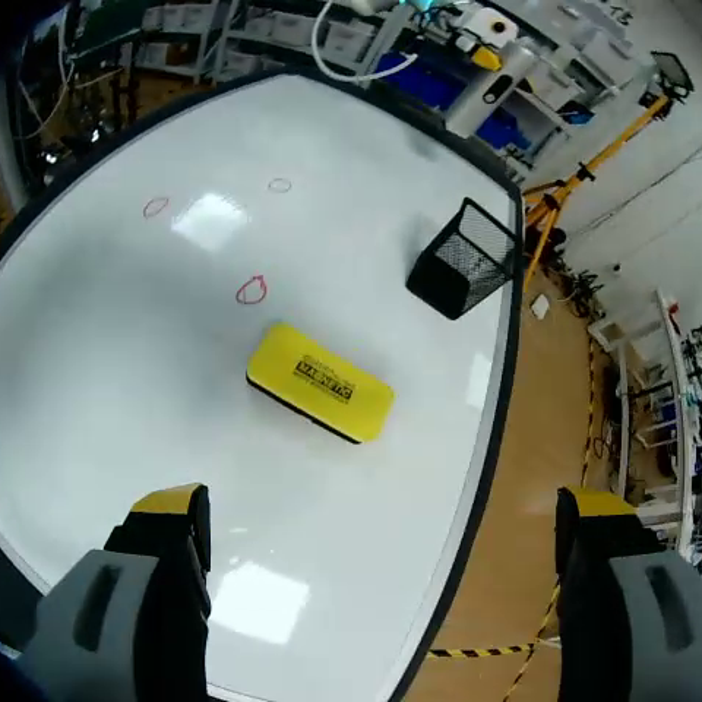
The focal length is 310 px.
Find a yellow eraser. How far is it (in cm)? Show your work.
Position in the image: (293, 369)
Endpoints: (258, 347), (383, 422)
Size in pixels = sqrt((383 - 258)^2 + (422 - 347)^2) = 146 px
Real size: about 10.8 cm
Distance = focal length * real size / size in pixels = 310 * 10.8 / 146 = 22.9 cm
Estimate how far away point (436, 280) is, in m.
0.299
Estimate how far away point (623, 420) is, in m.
1.690
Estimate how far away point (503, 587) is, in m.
1.067
